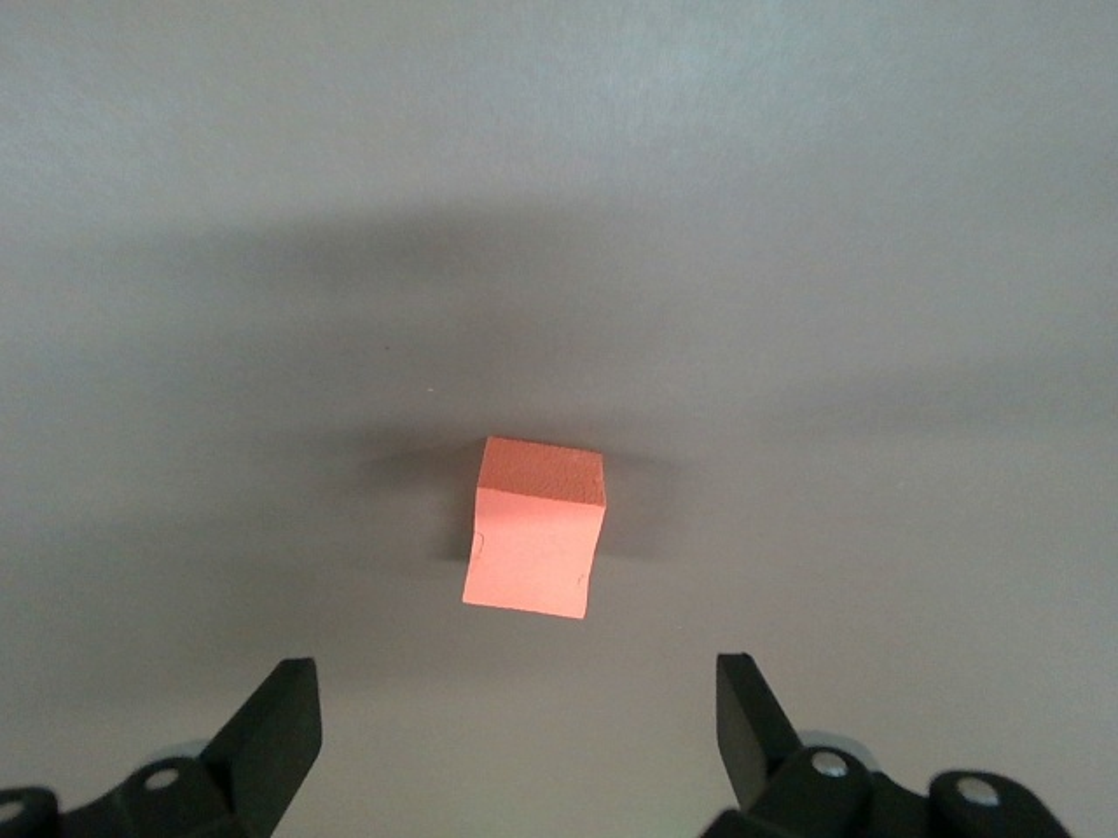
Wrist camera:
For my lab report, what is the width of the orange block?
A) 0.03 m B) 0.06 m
B
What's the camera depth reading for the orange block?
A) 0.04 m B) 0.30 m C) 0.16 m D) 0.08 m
B
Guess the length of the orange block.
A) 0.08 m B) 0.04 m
A
